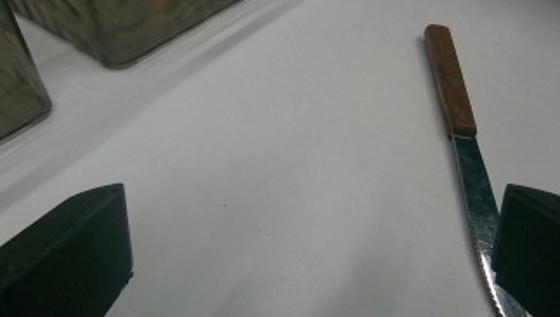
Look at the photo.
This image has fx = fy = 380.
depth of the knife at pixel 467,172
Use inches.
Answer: around 7.0 inches
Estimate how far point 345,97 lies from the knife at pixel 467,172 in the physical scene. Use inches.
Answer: around 2.9 inches
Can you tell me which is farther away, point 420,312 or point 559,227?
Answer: point 420,312
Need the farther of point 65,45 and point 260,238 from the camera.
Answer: point 65,45
